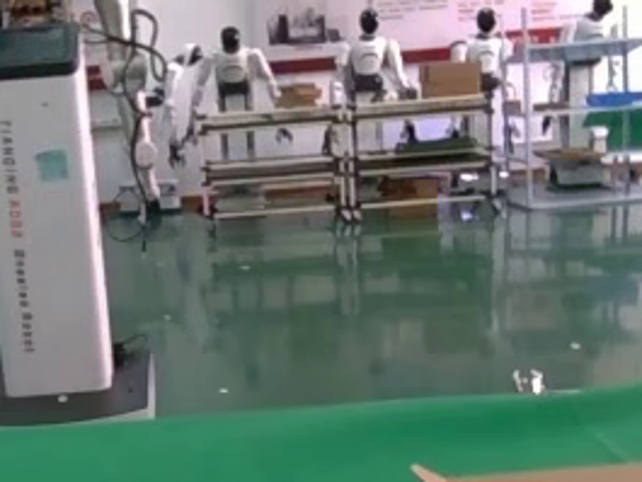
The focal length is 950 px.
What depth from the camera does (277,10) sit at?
6.937 m

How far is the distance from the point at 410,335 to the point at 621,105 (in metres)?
3.155

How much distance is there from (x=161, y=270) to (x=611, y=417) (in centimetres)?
421.4

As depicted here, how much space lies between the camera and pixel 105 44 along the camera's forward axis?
2725 mm

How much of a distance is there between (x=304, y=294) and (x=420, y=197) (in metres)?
1.989

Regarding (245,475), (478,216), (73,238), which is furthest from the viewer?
(478,216)

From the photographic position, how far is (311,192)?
632.3cm

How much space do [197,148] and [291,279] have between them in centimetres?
192.9

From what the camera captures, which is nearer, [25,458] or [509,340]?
[25,458]

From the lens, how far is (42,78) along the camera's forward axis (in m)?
2.655

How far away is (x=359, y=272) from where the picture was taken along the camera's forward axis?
4.816 m

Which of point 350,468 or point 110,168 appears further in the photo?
point 110,168

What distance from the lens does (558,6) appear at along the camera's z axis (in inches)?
281.26

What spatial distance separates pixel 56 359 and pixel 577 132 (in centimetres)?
453.5

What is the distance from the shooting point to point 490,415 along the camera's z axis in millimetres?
889

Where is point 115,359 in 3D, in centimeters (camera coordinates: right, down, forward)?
(-69.7, 40.0, 315.9)

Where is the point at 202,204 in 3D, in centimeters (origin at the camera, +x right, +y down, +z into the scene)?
(-80.1, -24.1, 641.1)

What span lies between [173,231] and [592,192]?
262.9cm

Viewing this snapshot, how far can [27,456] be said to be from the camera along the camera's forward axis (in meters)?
0.794

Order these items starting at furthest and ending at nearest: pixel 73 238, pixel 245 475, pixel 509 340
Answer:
1. pixel 509 340
2. pixel 73 238
3. pixel 245 475

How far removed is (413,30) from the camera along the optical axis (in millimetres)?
7066

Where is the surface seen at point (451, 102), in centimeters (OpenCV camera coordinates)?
(77.5, -83.0, 616.8)

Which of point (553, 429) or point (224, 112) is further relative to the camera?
point (224, 112)
